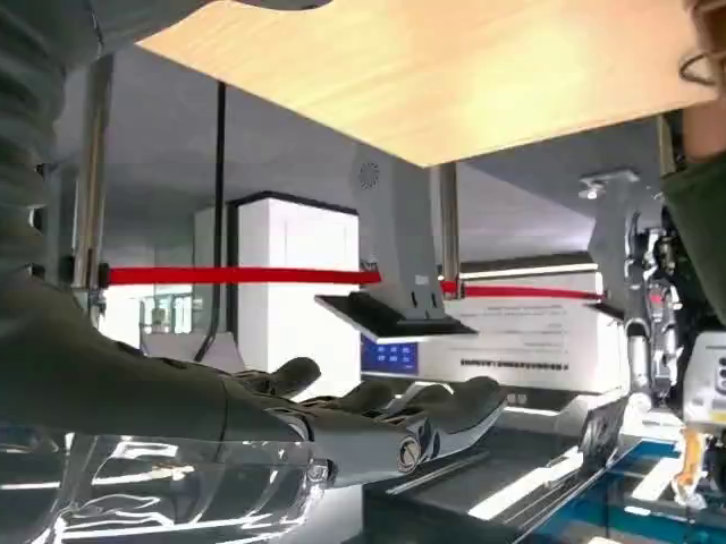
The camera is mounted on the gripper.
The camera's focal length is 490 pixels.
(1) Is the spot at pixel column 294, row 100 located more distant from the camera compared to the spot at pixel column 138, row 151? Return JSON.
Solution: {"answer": false}
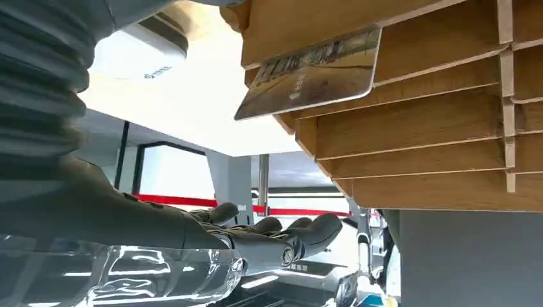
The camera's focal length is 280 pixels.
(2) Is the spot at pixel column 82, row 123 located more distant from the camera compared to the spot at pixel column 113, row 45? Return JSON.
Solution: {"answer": true}
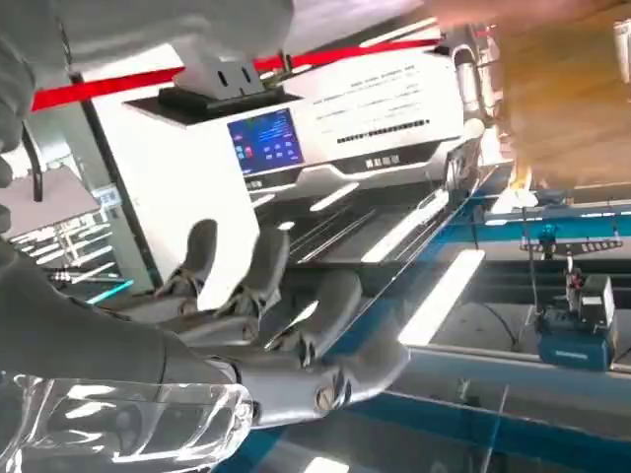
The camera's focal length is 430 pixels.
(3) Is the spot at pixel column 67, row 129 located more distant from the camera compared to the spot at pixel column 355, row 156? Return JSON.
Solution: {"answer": false}
